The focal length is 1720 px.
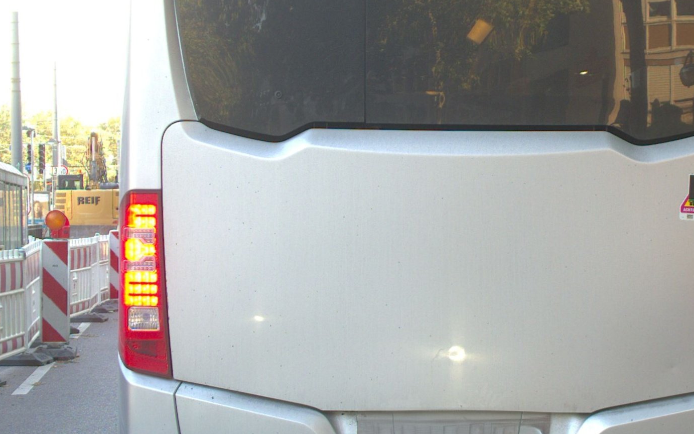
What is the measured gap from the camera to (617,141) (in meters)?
6.25

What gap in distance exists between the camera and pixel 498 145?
619 centimetres

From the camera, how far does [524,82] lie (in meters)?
6.14

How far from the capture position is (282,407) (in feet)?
20.4

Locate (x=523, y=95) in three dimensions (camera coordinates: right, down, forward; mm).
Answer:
(633, -433, 6164)

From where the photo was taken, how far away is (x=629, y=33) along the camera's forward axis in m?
6.25

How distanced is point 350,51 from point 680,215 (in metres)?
1.33

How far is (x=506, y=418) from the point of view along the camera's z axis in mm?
6245

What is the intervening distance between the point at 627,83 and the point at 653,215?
48 cm

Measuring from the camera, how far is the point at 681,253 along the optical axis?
6.21 m

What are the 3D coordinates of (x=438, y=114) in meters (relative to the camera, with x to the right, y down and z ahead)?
(0.33, -0.37, 6.20)

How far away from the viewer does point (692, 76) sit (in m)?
6.20

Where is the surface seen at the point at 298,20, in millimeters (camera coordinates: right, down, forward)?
(-173, -701, 6196)

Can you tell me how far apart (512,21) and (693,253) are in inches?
41.8

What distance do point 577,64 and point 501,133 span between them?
369 millimetres

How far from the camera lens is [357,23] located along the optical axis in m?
6.22

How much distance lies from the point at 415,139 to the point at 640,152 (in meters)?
0.82

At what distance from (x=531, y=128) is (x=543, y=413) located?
102 cm
